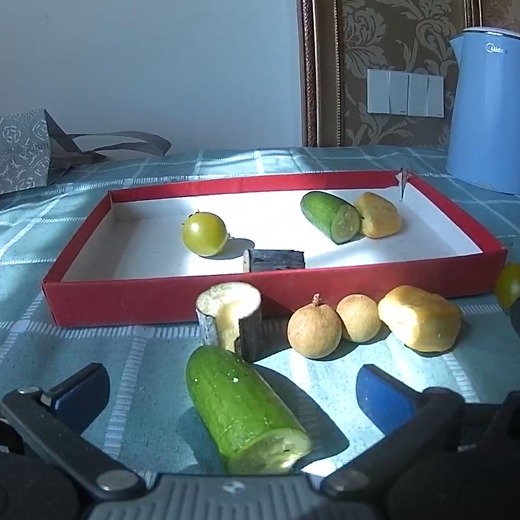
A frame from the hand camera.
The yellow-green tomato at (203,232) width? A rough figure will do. 35 mm
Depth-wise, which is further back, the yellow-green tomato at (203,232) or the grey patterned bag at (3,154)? The grey patterned bag
